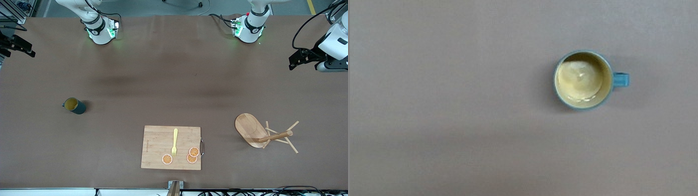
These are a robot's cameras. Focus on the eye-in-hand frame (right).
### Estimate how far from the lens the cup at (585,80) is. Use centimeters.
61.4 cm

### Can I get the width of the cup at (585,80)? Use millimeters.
94 mm

